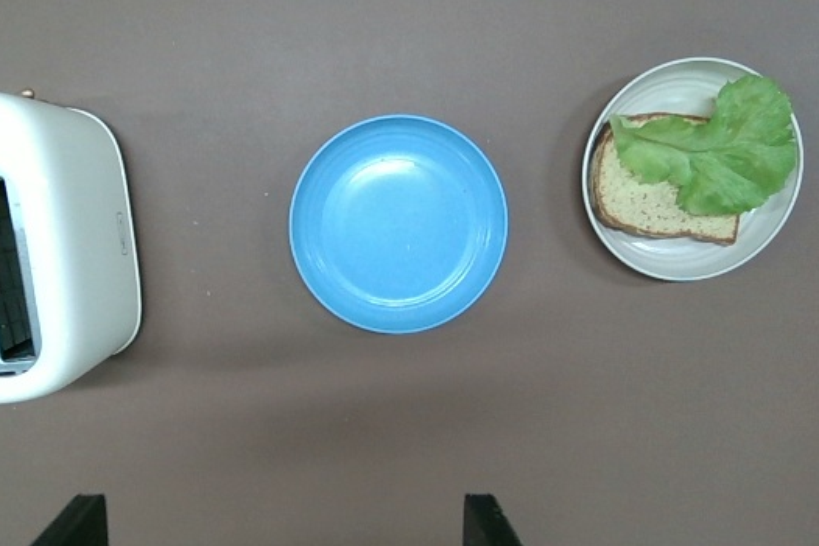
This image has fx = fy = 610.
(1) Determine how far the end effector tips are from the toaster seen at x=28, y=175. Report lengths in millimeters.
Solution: 340
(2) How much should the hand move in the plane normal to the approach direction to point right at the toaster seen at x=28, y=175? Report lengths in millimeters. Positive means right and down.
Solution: -193, -111
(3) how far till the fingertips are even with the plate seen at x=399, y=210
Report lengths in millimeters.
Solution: 409
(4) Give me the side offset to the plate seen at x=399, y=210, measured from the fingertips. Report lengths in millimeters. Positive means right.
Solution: +78
